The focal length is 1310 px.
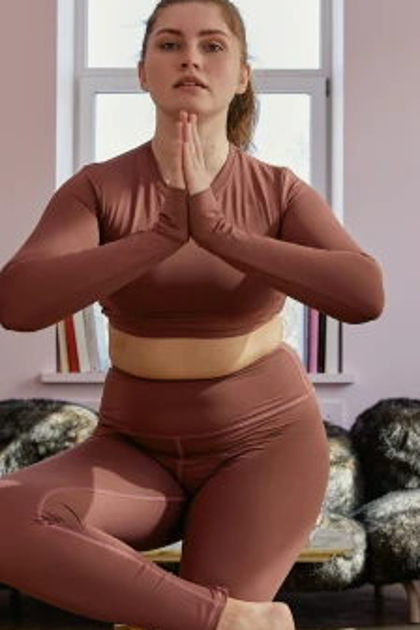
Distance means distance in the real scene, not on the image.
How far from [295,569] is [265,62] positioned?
106 inches

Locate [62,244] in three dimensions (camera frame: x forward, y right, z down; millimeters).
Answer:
(1995, -224, -106)

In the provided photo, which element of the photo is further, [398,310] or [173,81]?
[398,310]

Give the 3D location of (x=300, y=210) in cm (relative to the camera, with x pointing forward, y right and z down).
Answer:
(208, 14, -16)

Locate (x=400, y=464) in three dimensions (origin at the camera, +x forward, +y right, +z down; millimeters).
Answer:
(5099, 743, 582)

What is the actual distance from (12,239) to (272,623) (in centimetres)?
406

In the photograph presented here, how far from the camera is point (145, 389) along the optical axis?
2077mm

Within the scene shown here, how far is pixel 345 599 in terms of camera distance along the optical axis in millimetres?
5037

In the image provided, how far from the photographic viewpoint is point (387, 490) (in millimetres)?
5104

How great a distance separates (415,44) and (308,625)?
2.65 meters

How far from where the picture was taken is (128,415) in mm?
2086

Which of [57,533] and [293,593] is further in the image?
[293,593]

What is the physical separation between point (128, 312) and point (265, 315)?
222 mm

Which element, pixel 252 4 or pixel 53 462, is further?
pixel 252 4

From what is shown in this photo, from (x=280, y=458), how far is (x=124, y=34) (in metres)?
4.45

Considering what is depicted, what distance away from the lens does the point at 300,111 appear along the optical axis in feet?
20.1

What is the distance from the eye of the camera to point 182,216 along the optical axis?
1879 mm

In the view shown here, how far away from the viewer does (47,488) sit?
1.88 meters

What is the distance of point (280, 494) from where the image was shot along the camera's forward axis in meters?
1.98

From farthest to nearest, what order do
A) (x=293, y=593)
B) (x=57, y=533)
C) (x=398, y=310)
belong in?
1. (x=398, y=310)
2. (x=293, y=593)
3. (x=57, y=533)

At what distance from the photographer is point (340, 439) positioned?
5221 mm

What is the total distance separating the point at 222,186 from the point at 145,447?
1.43ft

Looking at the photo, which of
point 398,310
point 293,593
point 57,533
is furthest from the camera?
point 398,310
